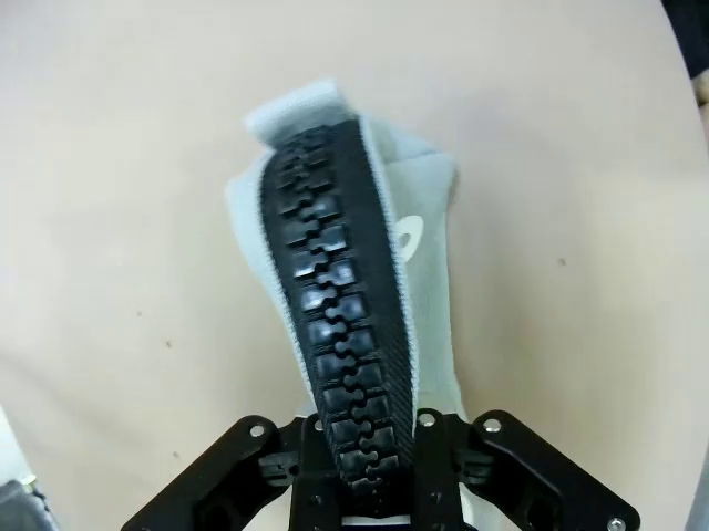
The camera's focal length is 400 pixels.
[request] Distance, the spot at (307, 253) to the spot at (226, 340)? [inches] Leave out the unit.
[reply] 5
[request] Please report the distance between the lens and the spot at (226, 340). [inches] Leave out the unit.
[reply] 8
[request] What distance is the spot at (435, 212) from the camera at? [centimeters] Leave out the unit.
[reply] 17
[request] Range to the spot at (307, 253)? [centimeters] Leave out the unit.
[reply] 9
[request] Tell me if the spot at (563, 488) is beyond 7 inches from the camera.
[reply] No.
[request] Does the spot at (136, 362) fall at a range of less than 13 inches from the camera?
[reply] Yes.
